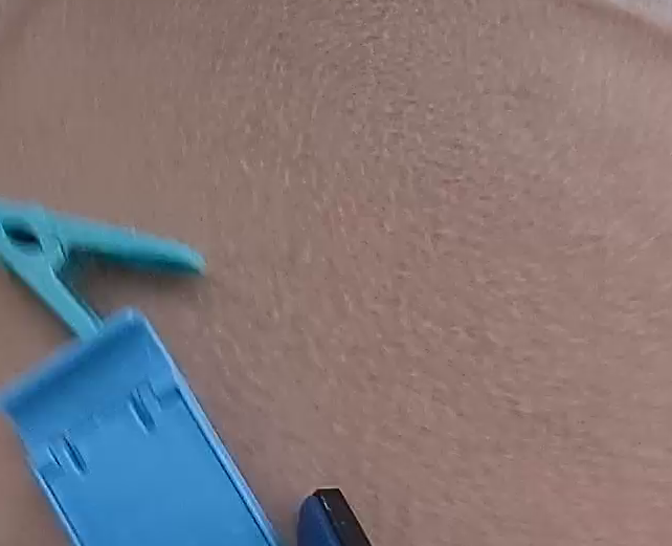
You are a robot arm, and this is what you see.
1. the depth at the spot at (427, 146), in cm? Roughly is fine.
Around 15 centimeters
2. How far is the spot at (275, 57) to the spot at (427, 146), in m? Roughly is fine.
Around 0.04 meters
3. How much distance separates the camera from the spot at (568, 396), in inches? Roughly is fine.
Around 5 inches
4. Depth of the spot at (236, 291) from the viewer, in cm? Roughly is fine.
Around 14 centimeters
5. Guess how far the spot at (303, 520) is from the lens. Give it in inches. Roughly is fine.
Around 4 inches
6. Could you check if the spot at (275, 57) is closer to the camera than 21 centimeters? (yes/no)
Yes
